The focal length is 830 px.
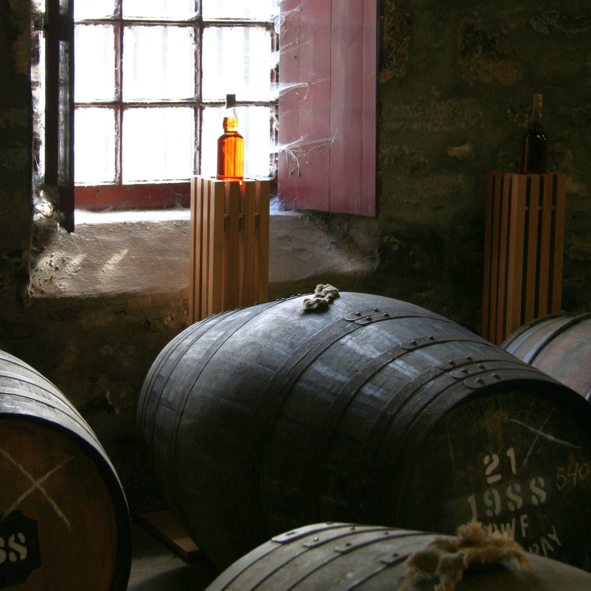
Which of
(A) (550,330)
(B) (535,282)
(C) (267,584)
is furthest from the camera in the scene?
(B) (535,282)

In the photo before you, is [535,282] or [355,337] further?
[535,282]

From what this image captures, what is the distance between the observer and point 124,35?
10.6 ft

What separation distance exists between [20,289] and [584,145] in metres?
2.29

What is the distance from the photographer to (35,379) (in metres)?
1.96

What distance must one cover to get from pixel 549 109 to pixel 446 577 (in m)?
2.74

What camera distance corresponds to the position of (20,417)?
168cm

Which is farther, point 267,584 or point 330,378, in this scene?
point 330,378

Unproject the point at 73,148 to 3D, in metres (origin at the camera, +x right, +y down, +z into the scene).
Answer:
(-0.69, -0.45, 2.58)

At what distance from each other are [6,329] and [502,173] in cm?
186

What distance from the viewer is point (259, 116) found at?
140 inches

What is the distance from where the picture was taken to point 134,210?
10.9 feet

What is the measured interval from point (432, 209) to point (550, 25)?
884 millimetres

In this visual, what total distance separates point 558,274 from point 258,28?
62.1 inches

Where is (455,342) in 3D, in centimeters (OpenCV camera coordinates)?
(37, 11, 193)

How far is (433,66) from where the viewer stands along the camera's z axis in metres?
3.19

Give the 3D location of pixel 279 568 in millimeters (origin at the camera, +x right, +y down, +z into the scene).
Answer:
(-23, 395, 1205)

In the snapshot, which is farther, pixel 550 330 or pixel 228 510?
pixel 550 330

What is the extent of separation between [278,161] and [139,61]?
71cm

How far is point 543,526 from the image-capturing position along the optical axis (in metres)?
1.79

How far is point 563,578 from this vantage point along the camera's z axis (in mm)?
1046

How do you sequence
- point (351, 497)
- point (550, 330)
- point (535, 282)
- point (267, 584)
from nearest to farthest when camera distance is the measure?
point (267, 584)
point (351, 497)
point (550, 330)
point (535, 282)

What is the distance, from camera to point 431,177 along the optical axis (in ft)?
10.7
